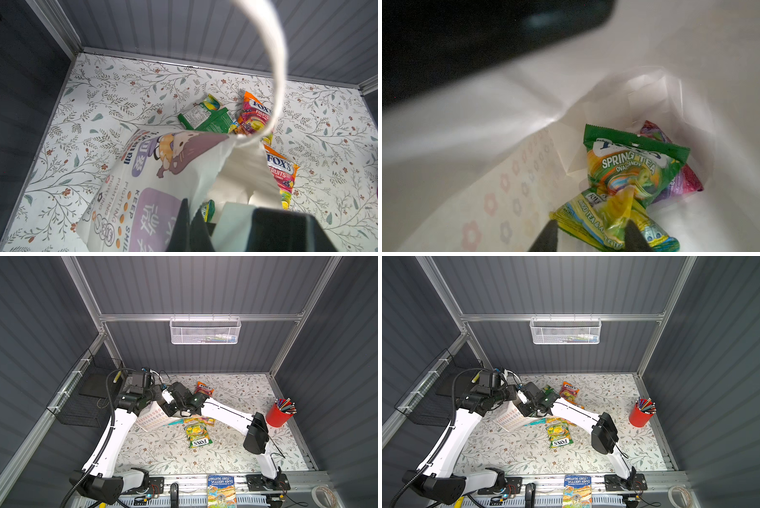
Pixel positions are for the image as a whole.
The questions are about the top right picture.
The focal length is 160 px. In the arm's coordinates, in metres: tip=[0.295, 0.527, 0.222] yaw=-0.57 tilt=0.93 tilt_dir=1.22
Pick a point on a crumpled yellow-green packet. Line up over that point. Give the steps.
Crumpled yellow-green packet: at (600, 215)
Spot straight below the gripper: (607, 224)
Offset right in the picture ≈ -0.007 m
Offset up in the picture ≈ 0.006 m
Picture right, in the arm's axes = (cos(yaw), sin(yaw)) = (cos(-0.57), sin(-0.57)) = (0.842, -0.540)
Picture up, in the arm's axes = (-sin(yaw), cos(yaw)) = (0.540, 0.842)
Move = offset right * picture right + offset up * picture up = -0.007 * (0.842, -0.540) + 0.006 * (0.540, 0.842) = (-0.003, 0.009) m
Goal = tip + move = (0.295, 0.527) + (-0.003, 0.009) = (0.292, 0.536) m
Distance to move = sqrt((-0.003)^2 + 0.009^2) = 0.009 m
Lined up to begin with (within 0.02 m)? 0.009 < 0.02, so yes
